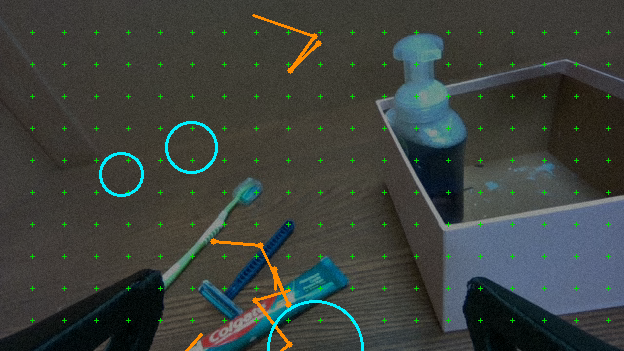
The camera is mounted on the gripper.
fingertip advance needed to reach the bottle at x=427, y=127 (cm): 16.8
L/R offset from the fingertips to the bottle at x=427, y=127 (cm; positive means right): +9.0
